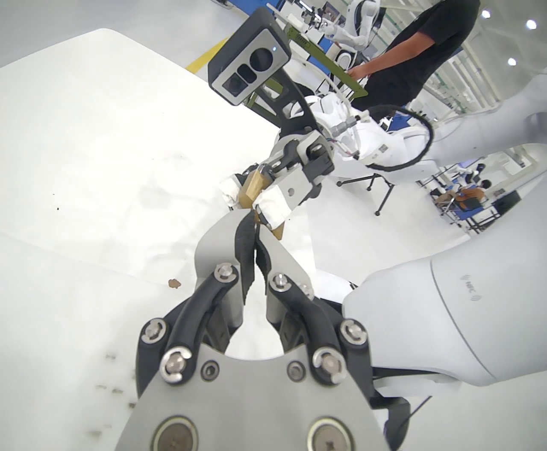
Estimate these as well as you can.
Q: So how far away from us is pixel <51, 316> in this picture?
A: 16.5 cm
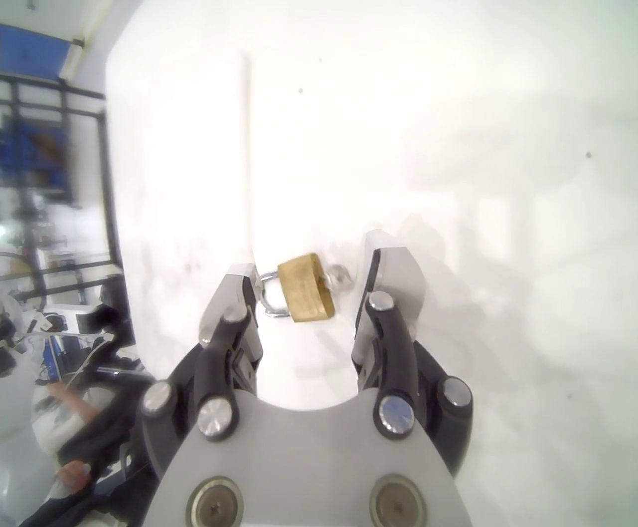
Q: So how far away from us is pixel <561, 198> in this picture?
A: 8.7 cm
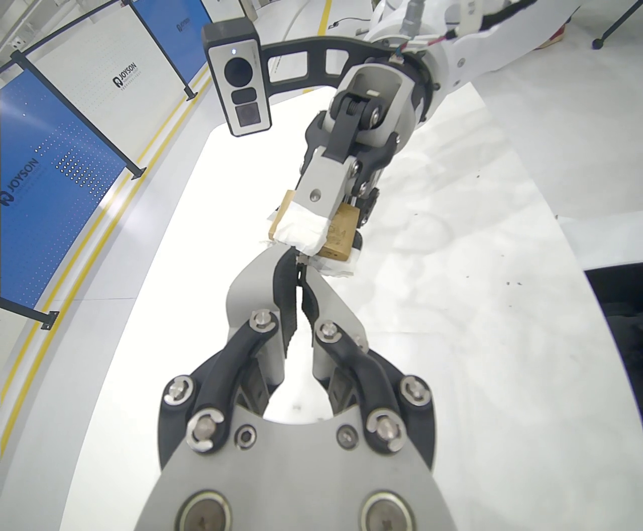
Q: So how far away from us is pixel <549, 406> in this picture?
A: 17.3 cm
